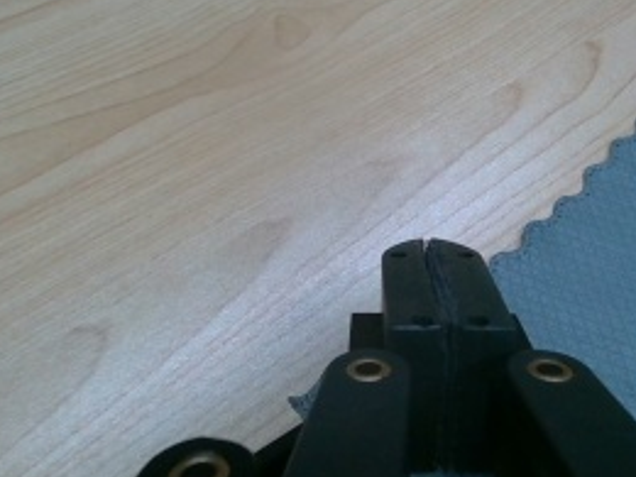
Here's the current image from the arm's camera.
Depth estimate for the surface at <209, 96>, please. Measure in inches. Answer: 6.4 inches
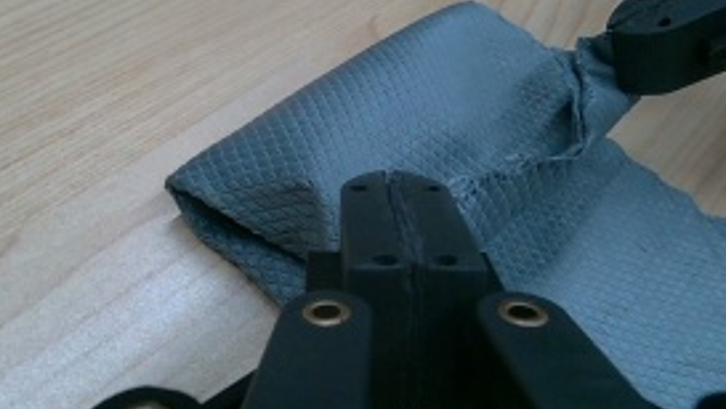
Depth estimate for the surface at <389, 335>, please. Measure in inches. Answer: 3.2 inches
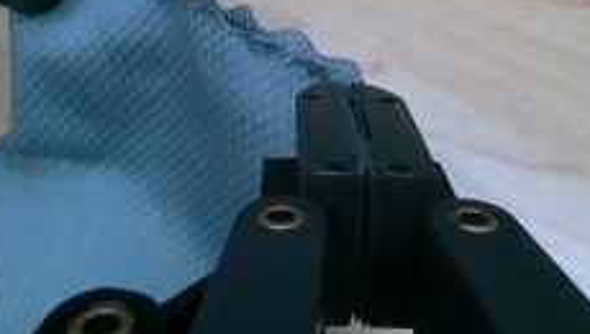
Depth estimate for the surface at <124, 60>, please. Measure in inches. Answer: 5.3 inches
